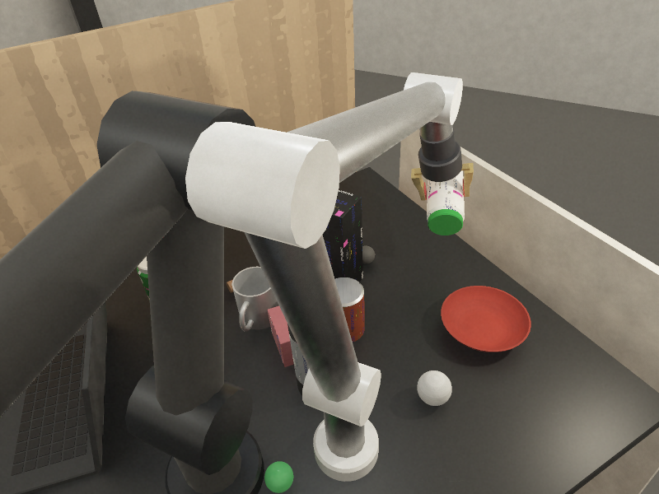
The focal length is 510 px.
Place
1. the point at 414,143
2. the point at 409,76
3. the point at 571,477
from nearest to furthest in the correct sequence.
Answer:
1. the point at 571,477
2. the point at 409,76
3. the point at 414,143

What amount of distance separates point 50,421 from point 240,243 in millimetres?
529

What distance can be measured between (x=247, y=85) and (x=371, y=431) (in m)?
0.825

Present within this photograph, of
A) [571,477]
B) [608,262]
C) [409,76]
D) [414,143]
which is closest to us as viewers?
[571,477]

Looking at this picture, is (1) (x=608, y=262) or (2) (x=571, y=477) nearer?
(2) (x=571, y=477)

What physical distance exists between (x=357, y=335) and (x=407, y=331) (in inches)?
3.89

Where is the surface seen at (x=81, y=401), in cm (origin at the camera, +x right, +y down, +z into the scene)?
(-43.0, 26.7, 88.3)

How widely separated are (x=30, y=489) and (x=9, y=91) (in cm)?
70.4

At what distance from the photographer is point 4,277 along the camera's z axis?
38.9 centimetres

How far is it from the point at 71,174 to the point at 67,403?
49.4 cm

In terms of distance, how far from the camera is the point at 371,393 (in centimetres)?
67.0

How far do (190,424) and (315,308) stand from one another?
0.853 feet

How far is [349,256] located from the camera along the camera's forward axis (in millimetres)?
994

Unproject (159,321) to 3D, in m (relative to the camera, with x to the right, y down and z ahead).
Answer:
(-0.189, 0.083, 0.566)

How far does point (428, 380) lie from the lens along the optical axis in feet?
2.719

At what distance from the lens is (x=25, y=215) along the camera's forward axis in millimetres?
1104

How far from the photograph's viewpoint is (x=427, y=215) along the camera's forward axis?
3.332ft

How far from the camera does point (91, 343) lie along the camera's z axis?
731 mm

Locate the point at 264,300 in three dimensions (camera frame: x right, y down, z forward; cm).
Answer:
(-12.1, 10.1, 95.7)

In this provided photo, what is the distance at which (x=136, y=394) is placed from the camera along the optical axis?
0.639 metres

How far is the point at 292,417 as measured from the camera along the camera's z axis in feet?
2.794

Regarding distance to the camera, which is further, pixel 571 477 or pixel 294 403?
pixel 294 403
